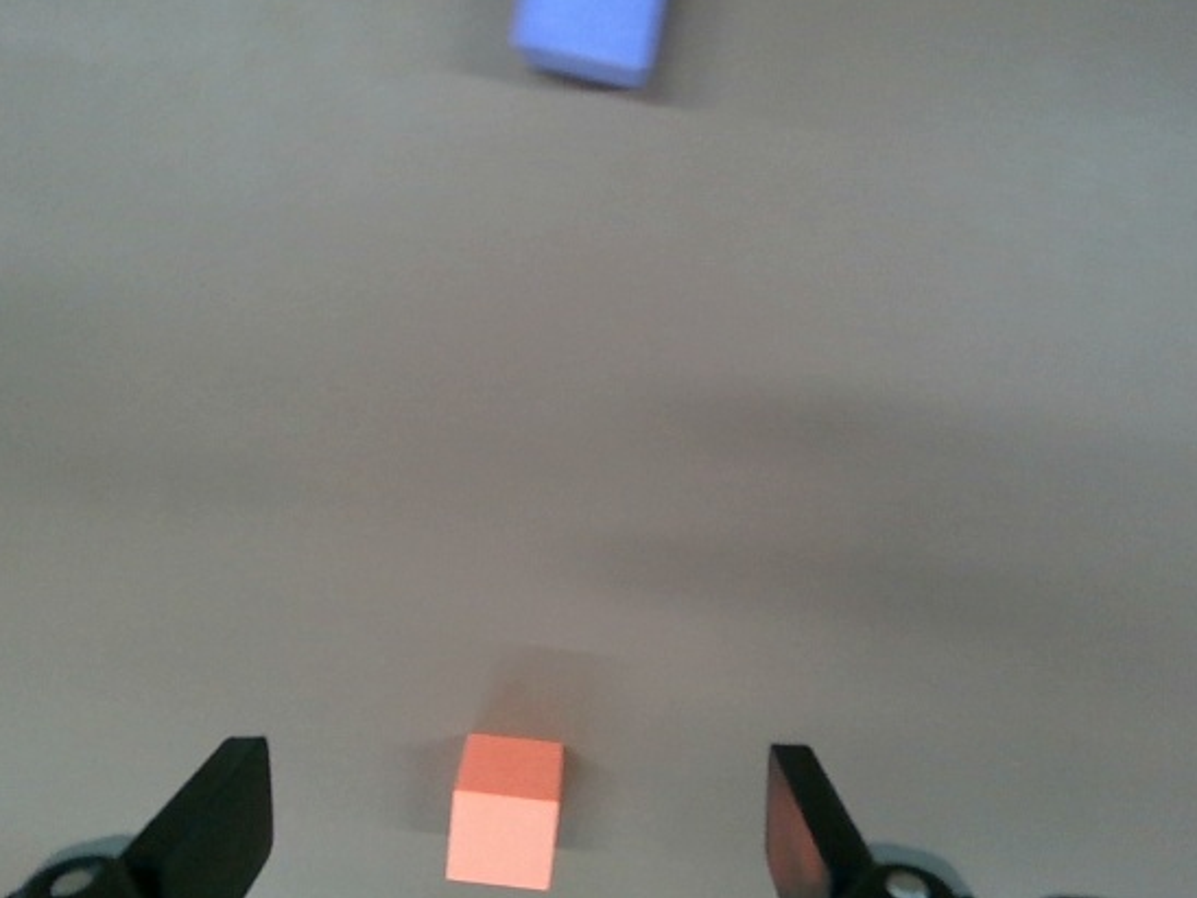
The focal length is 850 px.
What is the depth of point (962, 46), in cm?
42.0
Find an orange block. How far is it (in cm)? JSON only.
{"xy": [505, 802], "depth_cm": 48.5}
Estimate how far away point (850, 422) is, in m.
0.475
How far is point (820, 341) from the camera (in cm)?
46.2
